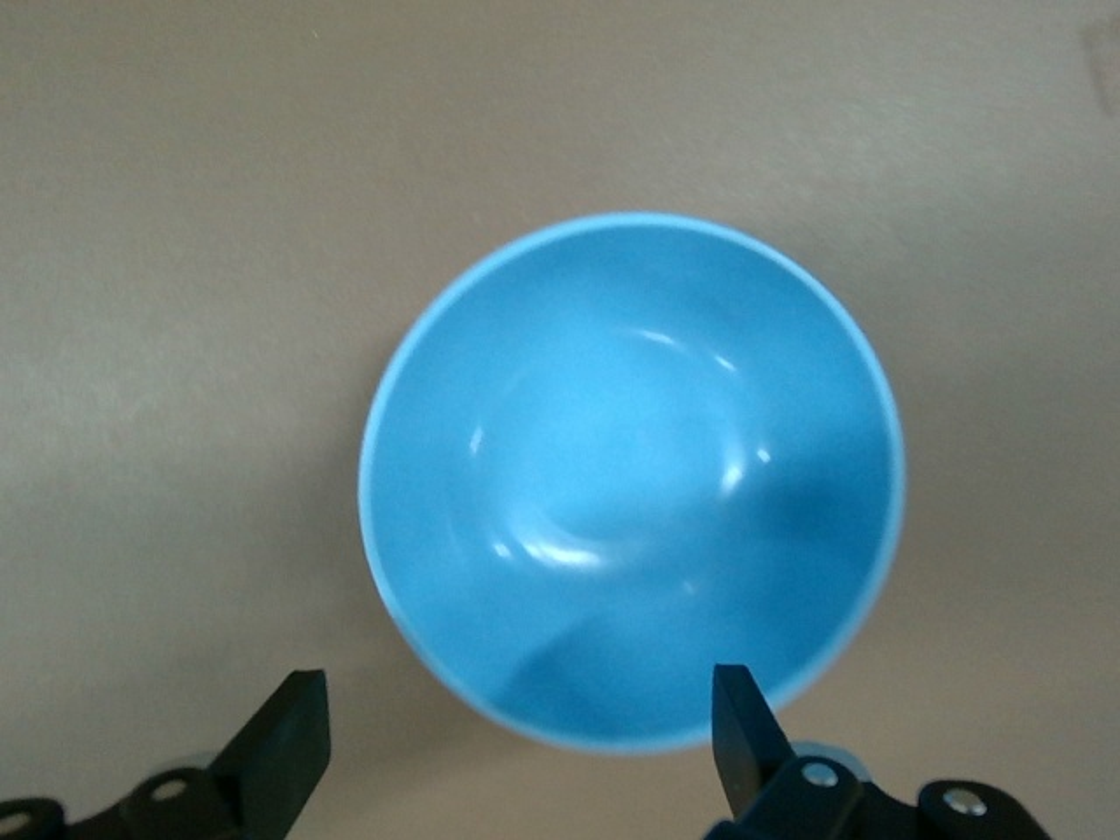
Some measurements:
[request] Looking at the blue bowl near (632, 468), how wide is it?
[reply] Close to 0.134 m.
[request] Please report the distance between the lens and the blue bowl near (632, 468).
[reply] 0.210 m or so.
